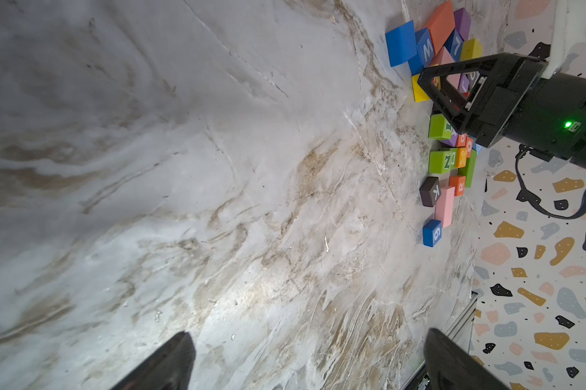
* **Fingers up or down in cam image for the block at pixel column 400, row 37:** Up
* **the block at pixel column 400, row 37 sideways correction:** Right: 0.087 m
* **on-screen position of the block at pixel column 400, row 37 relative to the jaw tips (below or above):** Above
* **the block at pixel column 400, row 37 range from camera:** 0.220 m
